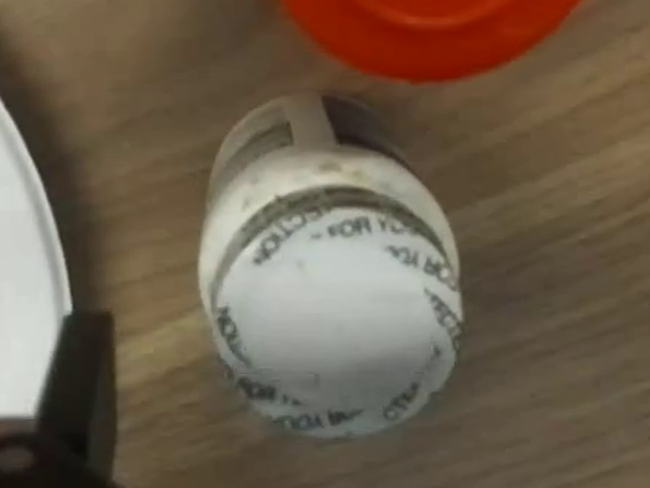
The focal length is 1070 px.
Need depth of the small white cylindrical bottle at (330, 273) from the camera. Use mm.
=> 163 mm from the camera.
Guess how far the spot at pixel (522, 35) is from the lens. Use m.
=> It's 0.136 m away.
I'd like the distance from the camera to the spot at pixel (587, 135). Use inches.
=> 9.9 in, roughly.
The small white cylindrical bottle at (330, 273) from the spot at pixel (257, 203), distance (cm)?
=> ~1.9 cm
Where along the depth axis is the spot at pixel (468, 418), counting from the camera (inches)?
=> Maybe 10.7 in.
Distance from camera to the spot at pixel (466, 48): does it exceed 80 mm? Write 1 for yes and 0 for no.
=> 1
